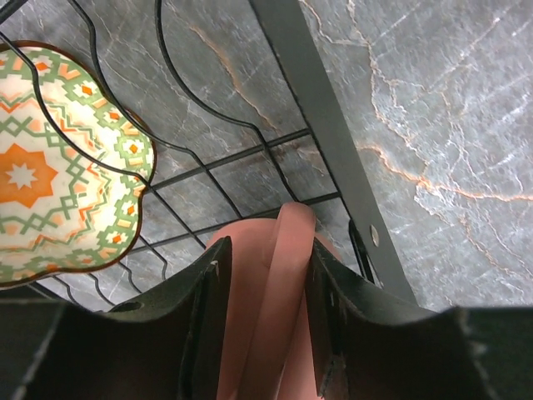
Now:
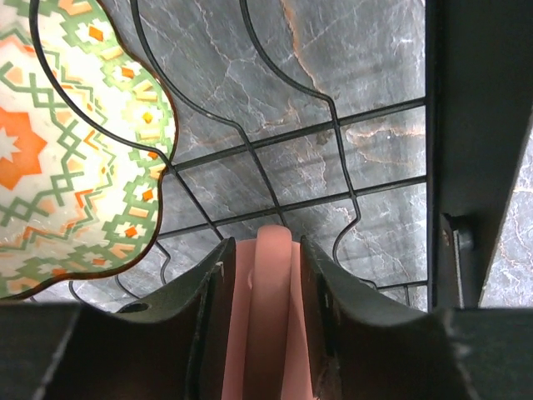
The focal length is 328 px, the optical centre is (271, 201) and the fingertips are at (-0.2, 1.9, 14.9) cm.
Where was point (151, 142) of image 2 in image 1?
[136, 168]
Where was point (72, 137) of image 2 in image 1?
[78, 167]
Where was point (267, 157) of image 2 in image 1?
[236, 176]
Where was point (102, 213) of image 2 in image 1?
[98, 225]
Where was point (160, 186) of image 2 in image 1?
[140, 202]
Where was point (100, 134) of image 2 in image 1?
[99, 163]
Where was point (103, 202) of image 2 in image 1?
[99, 216]
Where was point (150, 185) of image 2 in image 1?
[132, 202]
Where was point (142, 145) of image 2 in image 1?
[126, 171]
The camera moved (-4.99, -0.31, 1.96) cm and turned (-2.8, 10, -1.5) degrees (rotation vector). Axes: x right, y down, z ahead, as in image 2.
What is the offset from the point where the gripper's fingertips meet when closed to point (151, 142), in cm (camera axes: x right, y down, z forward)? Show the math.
Same point in image 1: (136, 168)
Lens distortion: small
With the camera's turn undone = (136, 168) rotated by (2.8, -10, 1.5) degrees = (63, 143)
Parallax in x = 63 − 151 = -88 px
Pixels from centre = 63 − 271 = -208 px
Depth = (focal length × move right − pixels from centre × move ahead) ÷ parallax = (328 × (-4.99) − (-208) × 1.96) ÷ (-88) = (-1636.72 − (-407.68)) ÷ (-88) = -1229.04 ÷ (-88) = 14.0 cm
Right of the camera = (x − centre x) × depth ÷ focal length = (151 − 271) × 14.0 ÷ 328 = -5.1 cm
Down from the camera = (y − centre y) × depth ÷ focal length = (142 − 201) × 14.0 ÷ 328 = -2.5 cm
From the fingertips = (right, down, depth) − fingertips = (-5.1, -2.5, 14.0) − (-0.2, 1.9, 14.9) = (-4.9, -4.4, -0.9) cm
Would the fingertips close on that exact spot? no
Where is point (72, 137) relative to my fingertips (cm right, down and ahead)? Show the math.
Same point in image 1: (78, 167)
Lens distortion: small
With the camera's turn undone = (78, 167) rotated by (2.8, -10, 1.5) degrees = (-9, 138)
Parallax in x = -9 − 72 = -81 px
Pixels from centre = -9 − 271 = -280 px
Depth = (focal length × move right − pixels from centre × move ahead) ÷ parallax = (328 × (-4.99) − (-280) × 1.96) ÷ (-81) = (-1636.72 − (-548.8)) ÷ (-81) = -1087.92 ÷ (-81) = 13.4 cm
Right of the camera = (x − centre x) × depth ÷ focal length = (72 − 271) × 13.4 ÷ 328 = -8.1 cm
Down from the camera = (y − centre y) × depth ÷ focal length = (137 − 201) × 13.4 ÷ 328 = -2.6 cm
From the fingertips = (right, down, depth) − fingertips = (-8.1, -2.6, 13.4) − (-0.2, 1.9, 14.9) = (-7.9, -4.5, -1.5) cm
Would the fingertips close on that exact spot? no
